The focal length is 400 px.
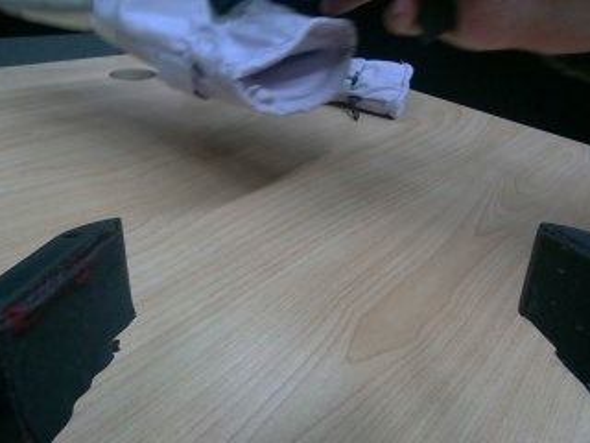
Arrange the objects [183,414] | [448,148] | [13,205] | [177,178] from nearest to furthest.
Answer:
[183,414]
[13,205]
[177,178]
[448,148]

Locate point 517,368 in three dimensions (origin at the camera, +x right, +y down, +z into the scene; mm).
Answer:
(90, 59, 162)

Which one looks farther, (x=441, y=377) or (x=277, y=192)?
(x=277, y=192)

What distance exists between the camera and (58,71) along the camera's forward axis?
1.400 feet

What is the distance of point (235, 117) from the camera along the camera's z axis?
14.13 inches

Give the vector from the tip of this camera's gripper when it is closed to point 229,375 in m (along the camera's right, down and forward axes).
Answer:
(-0.031, 0.049, 0.032)

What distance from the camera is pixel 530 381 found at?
15.8cm

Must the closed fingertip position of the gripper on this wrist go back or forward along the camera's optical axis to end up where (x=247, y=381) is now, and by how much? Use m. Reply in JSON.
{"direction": "forward", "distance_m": 0.031}

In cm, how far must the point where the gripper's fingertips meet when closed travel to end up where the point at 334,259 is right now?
9.6

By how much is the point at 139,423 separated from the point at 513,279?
0.187 m

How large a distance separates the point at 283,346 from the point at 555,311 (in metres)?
0.102

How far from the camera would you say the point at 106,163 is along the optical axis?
10.49 inches

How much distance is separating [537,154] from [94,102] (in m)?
0.398

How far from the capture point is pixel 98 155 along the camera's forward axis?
27.5cm

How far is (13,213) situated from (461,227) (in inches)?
10.08

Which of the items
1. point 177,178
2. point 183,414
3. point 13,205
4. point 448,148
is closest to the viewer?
point 183,414

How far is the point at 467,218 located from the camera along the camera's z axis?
25.6 cm

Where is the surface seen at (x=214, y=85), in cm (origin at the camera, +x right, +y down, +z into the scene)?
(-4.5, -7.6, 22.4)

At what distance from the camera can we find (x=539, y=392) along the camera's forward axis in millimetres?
154

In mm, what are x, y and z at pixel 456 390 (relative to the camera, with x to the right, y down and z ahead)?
(61, 63, 151)

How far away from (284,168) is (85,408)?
195 mm

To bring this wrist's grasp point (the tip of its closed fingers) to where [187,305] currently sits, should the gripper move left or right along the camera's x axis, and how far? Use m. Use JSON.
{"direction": "left", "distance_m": 0.054}

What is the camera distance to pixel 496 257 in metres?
0.224

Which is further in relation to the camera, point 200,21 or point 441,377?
point 200,21

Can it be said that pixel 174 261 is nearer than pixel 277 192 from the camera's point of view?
Yes

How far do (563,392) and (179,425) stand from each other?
144 millimetres

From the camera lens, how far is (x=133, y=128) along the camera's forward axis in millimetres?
318
